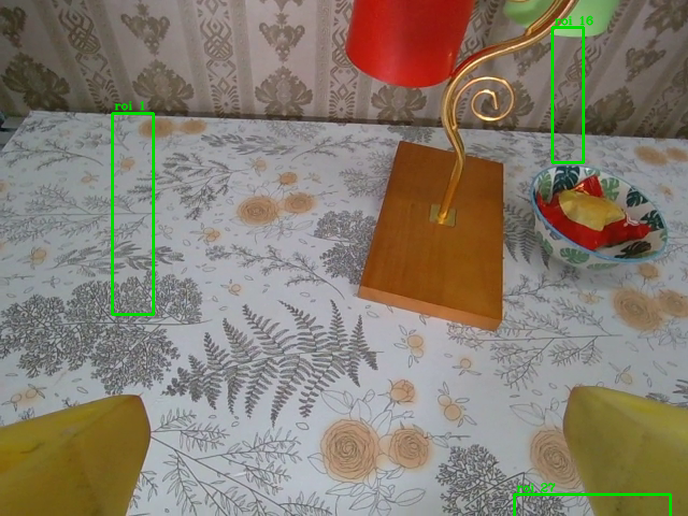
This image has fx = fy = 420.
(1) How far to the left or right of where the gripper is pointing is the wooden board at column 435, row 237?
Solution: 0.079 meters right, more or less.
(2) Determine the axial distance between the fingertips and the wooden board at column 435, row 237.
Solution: I'd say 0.292 meters.
